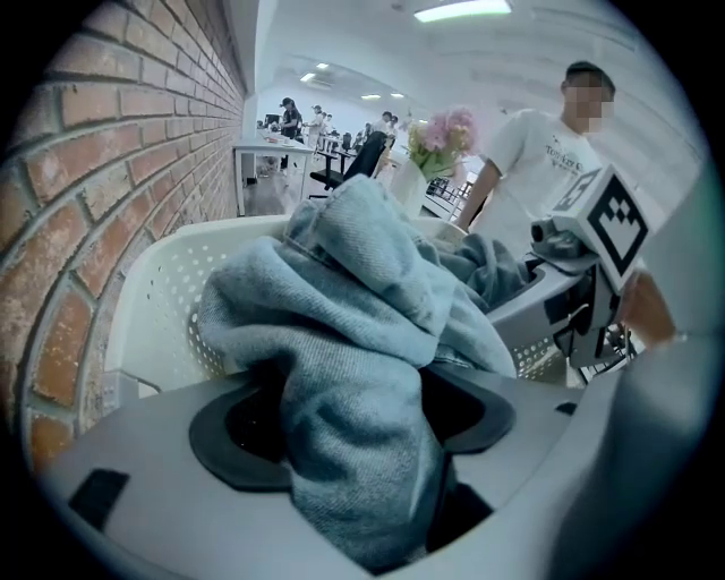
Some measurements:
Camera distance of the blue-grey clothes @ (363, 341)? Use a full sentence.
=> Relative to the camera, the blue-grey clothes @ (363, 341) sits at a depth of 5.8 cm.
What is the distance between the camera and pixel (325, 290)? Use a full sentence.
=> From where the picture was taken, pixel (325, 290) is about 6.3 cm away.
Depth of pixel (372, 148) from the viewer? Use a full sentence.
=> From the viewpoint of this photo, pixel (372, 148) is 151.2 cm away.
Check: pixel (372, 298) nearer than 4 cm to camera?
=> No
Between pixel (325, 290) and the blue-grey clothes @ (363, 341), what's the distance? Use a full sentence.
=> The blue-grey clothes @ (363, 341) lies at a distance from pixel (325, 290) of about 2.3 cm.
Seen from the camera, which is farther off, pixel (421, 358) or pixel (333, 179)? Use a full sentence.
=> Seen from the camera, of pixel (421, 358) and pixel (333, 179) the further one is pixel (333, 179).
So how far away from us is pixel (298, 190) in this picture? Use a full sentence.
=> The depth of pixel (298, 190) is 236.7 cm.
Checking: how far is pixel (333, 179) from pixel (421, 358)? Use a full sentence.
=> distance from pixel (333, 179) to pixel (421, 358) is roughly 208.9 cm
